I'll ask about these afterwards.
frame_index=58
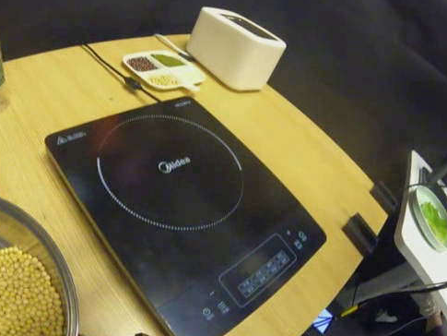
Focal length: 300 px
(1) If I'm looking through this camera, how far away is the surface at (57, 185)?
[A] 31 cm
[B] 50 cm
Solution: [A]
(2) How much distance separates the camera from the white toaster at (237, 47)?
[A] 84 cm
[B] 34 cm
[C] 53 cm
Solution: [C]
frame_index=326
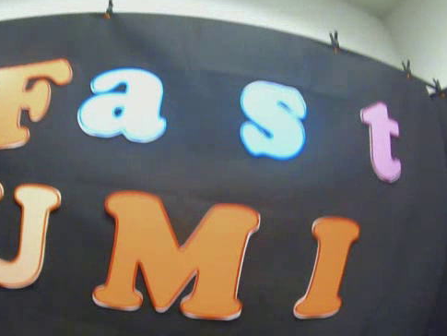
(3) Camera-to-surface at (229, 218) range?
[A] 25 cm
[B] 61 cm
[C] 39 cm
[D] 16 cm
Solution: [B]
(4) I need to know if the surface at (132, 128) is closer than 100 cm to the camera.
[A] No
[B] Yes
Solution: [B]
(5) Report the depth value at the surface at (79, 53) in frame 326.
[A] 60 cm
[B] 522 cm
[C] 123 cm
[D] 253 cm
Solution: [A]
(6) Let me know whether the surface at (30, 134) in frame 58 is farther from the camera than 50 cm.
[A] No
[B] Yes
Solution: [A]
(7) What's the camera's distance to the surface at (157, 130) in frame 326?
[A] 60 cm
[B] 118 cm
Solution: [A]
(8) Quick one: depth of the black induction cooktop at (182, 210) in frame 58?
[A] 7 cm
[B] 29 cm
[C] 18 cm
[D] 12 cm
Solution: [B]
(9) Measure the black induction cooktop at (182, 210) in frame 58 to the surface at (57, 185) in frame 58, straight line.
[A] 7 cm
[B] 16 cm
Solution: [B]
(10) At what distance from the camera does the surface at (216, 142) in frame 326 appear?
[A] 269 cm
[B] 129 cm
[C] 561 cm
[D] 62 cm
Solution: [D]
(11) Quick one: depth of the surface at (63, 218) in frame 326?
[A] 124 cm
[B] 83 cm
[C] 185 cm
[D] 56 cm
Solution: [D]
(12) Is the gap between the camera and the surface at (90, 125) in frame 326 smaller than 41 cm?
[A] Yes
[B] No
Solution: [B]
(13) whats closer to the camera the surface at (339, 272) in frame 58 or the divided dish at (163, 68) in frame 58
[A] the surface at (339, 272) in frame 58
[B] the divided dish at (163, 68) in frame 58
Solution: [A]
